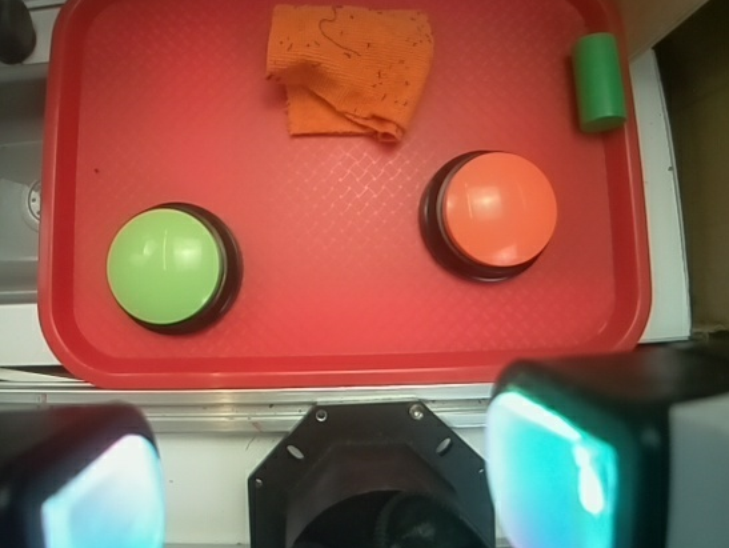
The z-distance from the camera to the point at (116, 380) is 0.267 meters.
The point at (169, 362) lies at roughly 0.277 meters from the camera.
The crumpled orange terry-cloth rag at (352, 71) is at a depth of 0.276 meters.
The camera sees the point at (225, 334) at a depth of 0.283 meters.
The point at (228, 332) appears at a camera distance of 0.283 meters.
